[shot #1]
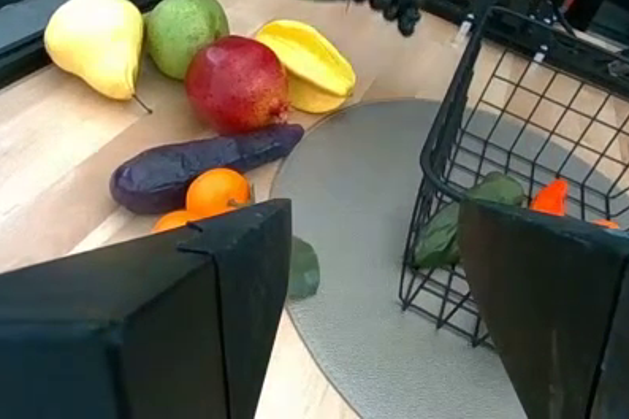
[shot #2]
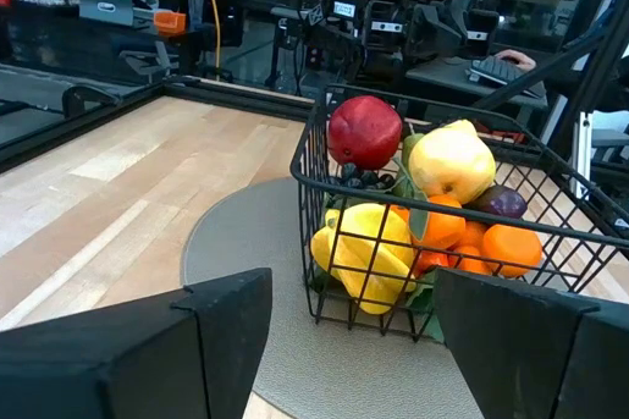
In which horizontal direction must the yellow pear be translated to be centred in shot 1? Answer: Right.
